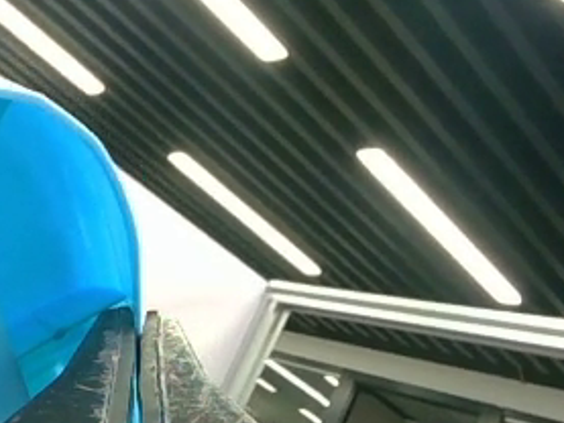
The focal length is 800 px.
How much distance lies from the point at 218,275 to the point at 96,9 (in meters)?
2.089

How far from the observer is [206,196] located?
4026mm

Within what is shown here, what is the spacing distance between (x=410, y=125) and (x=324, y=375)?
99.85 inches

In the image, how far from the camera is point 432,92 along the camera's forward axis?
2.568 metres

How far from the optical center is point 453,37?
2.263 metres

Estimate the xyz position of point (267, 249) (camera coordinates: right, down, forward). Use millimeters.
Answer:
(-85, 200, 4279)

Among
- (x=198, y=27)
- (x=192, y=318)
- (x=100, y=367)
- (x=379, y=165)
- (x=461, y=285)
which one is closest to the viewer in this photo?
(x=100, y=367)

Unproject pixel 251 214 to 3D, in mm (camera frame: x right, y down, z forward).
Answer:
(-161, 16, 4031)

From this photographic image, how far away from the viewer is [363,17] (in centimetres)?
237.3

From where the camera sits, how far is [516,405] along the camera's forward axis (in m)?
4.209

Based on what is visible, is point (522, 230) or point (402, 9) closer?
point (402, 9)

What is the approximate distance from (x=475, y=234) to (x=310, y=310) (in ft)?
7.495

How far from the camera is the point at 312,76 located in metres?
2.745

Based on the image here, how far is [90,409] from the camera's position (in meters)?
0.090

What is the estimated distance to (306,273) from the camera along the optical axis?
14.334ft

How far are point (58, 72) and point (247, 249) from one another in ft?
4.706

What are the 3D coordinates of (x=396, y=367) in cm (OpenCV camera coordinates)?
(62.2, 87.5, 462.3)

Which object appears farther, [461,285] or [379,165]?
[461,285]

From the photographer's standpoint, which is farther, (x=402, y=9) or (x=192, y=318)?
(x=402, y=9)

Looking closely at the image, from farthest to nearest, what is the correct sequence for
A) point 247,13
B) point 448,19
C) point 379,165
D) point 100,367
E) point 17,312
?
point 379,165
point 247,13
point 448,19
point 17,312
point 100,367

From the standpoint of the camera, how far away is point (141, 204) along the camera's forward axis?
0.990 m

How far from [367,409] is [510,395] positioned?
30.41 inches

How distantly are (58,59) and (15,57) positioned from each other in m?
0.276
